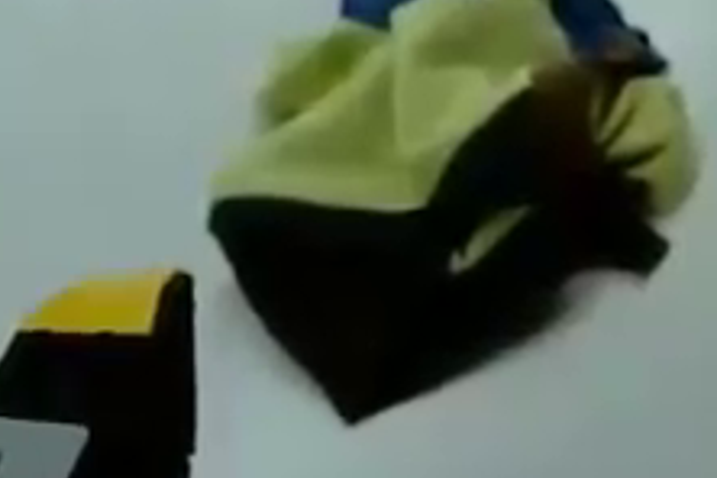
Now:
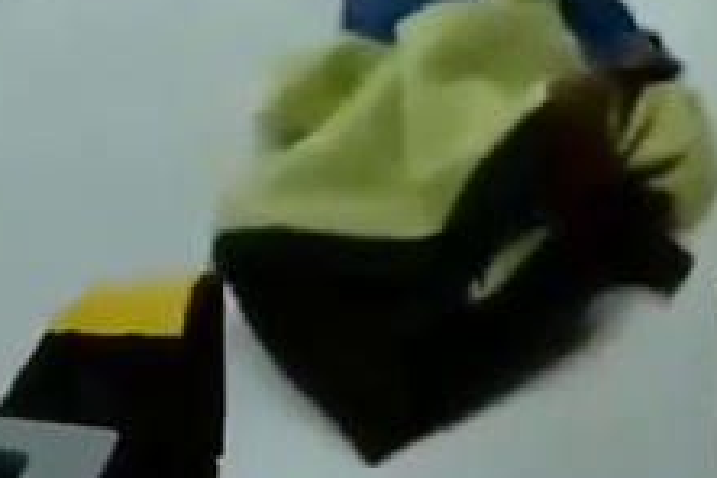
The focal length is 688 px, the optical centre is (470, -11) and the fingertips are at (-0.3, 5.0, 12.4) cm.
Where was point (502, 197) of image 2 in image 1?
[483, 176]
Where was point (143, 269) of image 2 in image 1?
[123, 261]
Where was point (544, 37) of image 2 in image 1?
[532, 28]
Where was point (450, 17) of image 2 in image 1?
[444, 7]
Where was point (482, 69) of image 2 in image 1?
[471, 56]
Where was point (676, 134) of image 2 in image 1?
[657, 126]
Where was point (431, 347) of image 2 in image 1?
[410, 313]
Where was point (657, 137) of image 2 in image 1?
[637, 128]
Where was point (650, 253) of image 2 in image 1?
[627, 237]
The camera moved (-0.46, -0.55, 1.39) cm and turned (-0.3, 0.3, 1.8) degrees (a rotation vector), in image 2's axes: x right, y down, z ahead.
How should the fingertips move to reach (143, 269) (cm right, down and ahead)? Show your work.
In image 1: (123, 261)
Lens distortion: too large to triangulate
Estimated depth ≈ 23.6 cm
Right of the camera ≈ -13.0 cm
Down from the camera ≈ 11.2 cm
From the fingertips = (right, down, depth) - fingertips = (-13.0, 11.2, 23.6) - (-0.3, 5.0, 12.4) = (-12.7, 6.2, 11.2) cm
Between the fingers? no
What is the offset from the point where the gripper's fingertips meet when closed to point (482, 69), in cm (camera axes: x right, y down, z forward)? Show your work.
In image 1: (471, 56)
Lens distortion: small
Corrected for the turn = (471, 56) rotated by (0.3, -0.3, -1.8) degrees = (469, 52)
Shift in y = 52 - 69 = -17 px
Pixels from centre = 52 - (-11) = 63 px
Depth = (focal length × move down - pixels from centre × move ahead) / shift = (688 × (-0.55) - 63 × 1.39) / (-17) = (-378.4 - 87.57) / (-17) = -465.97 / (-17) = 27.4 cm
Right of the camera = (x - centre x) × depth / focal length = (482 - 470) × 27.4 / 688 = 0.5 cm
Down from the camera = (y - centre y) × depth / focal length = (69 - (-11)) × 27.4 / 688 = 3.2 cm
From the fingertips = (right, down, depth) - fingertips = (0.5, 3.2, 27.4) - (-0.3, 5.0, 12.4) = (0.8, -1.8, 15.0) cm
Between the fingers? no
